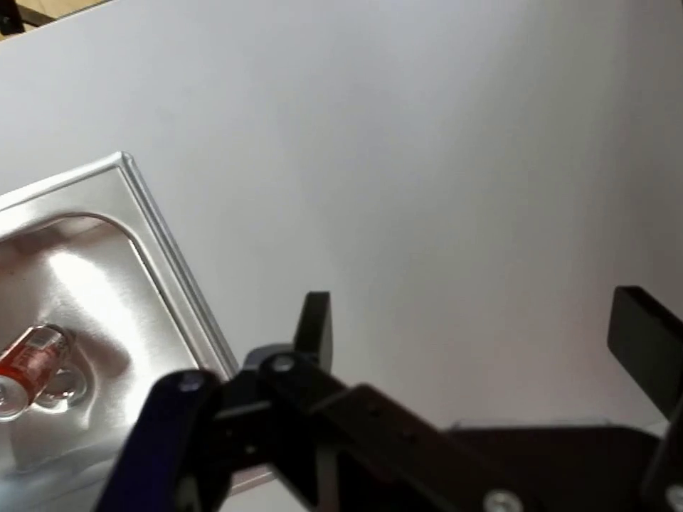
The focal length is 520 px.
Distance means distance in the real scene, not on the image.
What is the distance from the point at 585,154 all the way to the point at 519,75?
0.103 metres

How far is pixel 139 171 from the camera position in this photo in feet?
1.551

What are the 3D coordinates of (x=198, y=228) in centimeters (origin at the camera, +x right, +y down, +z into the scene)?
(-13.1, -2.5, 49.0)

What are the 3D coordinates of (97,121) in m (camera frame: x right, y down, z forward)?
(-0.207, -0.114, 0.458)

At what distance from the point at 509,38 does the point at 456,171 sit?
12.7 centimetres

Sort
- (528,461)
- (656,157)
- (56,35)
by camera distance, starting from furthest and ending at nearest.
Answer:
(656,157) > (56,35) > (528,461)

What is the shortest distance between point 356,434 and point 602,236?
0.512 metres

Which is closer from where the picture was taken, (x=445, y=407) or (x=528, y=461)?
(x=528, y=461)

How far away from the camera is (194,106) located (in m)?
0.460

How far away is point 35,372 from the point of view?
0.449m

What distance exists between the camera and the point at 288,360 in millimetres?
118

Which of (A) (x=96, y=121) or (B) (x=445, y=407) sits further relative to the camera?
(B) (x=445, y=407)

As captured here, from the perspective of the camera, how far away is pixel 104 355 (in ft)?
1.695

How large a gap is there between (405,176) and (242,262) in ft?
0.574

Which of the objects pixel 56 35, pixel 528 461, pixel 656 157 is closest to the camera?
pixel 528 461

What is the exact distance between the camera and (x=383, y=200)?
1.625ft

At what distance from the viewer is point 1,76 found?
44.4 centimetres

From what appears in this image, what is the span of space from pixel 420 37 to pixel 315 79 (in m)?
0.100

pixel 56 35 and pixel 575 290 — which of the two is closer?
pixel 56 35

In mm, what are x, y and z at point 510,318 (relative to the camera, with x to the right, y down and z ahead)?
(179, 66, 541)

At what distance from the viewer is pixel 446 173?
49.3 cm

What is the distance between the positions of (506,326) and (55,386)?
454 mm

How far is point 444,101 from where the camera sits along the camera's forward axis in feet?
1.554
